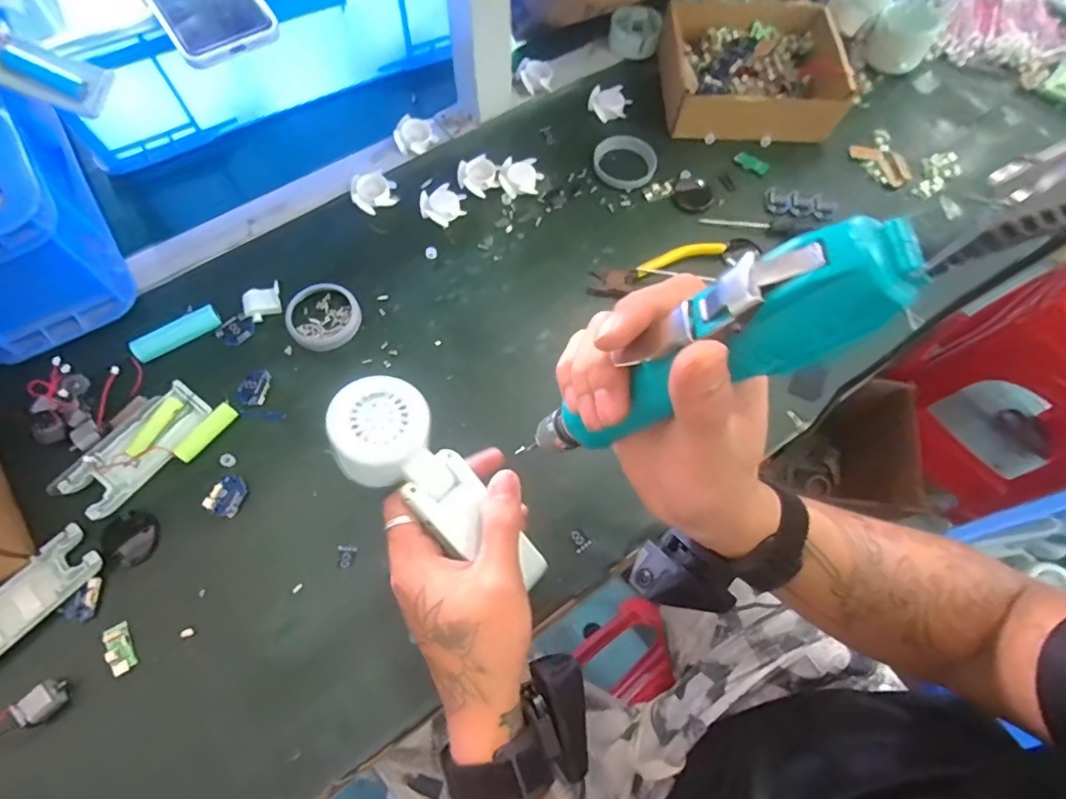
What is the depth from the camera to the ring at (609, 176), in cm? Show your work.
Opposite edges: (592, 163), (657, 163)
True span parallel to the image plane ≈ 6.3 cm
Span in the image = 657 − 592 = 65 px
Focal length ≈ 560 px
Distance from the camera = focal length × true span / span in the image = 560 × 6.3 / 65 = 54.3 cm
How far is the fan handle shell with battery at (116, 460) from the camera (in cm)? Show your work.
Opposite edges: (83, 514), (204, 401)
True span parallel to the image plane ≈ 12.0 cm
Span in the image = √((204 − 83)² + (514 − 401)²) = 166 px
Distance from the camera = focal length × true span / span in the image = 560 × 12.0 / 166 = 40.5 cm
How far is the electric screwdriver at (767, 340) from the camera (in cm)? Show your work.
Opposite edges: (536, 431), (925, 262)
True span parallel to the image plane ≈ 16.8 cm
Span in the image = √((925 − 536)² + (431 − 262)²) = 424 px
Distance from the camera = focal length × true span / span in the image = 560 × 16.8 / 424 = 22.2 cm
